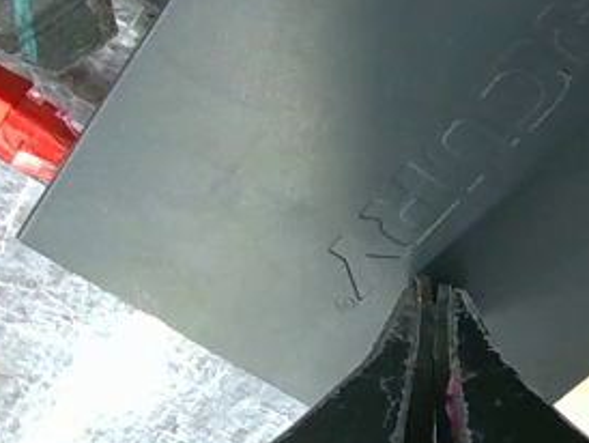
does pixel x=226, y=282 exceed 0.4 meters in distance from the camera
No.
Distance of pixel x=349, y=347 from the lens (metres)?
0.159
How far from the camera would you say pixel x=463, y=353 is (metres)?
0.110
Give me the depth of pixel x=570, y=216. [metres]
0.136
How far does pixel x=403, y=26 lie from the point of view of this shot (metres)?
0.123
